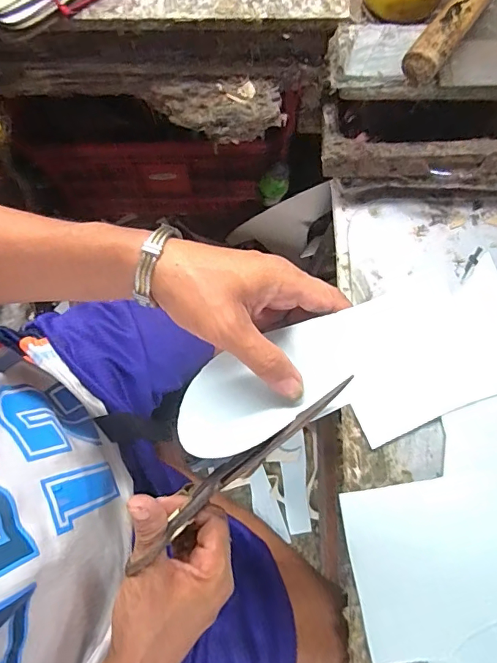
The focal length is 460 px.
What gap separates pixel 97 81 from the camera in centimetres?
55.9

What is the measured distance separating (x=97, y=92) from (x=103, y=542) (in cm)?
52.7

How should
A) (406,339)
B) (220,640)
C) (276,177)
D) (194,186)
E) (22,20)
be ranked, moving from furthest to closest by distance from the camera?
(194,186), (276,177), (406,339), (220,640), (22,20)

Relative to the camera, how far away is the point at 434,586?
1.801 ft

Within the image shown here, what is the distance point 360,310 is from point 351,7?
0.345 metres

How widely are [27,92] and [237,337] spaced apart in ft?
1.636

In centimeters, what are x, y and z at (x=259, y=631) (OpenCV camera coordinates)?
(1.3, 33.9, 53.0)

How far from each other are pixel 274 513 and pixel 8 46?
90.3 centimetres

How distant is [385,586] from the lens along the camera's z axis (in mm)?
550

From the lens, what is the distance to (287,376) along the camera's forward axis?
0.311 metres

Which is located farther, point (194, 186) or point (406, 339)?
point (194, 186)

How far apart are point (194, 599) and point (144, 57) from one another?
559 mm

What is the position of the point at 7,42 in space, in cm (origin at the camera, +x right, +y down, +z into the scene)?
(-27.4, -32.8, 50.1)

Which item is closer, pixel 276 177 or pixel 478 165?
pixel 478 165

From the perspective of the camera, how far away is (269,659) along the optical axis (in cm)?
51.9

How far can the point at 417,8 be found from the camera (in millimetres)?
487

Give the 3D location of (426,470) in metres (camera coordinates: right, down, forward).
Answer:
(0.218, 0.169, 0.568)

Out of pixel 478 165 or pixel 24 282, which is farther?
pixel 478 165

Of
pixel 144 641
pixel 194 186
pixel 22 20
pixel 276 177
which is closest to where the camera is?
pixel 144 641

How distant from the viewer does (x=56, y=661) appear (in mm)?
331

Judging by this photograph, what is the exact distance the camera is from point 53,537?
329 millimetres

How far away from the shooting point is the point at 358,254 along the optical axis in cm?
61.5

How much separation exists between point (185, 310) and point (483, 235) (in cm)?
50.1
